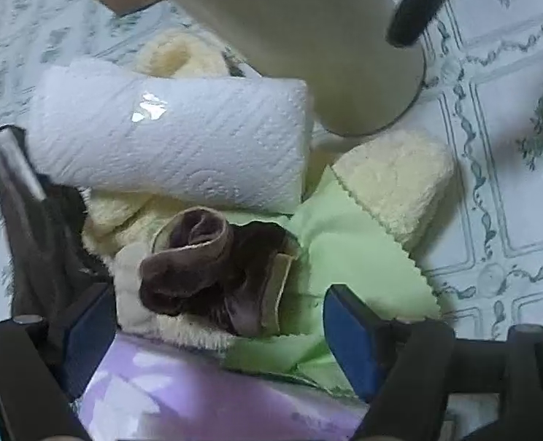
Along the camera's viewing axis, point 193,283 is 18 cm out.
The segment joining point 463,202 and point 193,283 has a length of 11 cm.
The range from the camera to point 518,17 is 22 cm.
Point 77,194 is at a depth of 24 cm.
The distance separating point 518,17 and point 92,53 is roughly 31 cm.
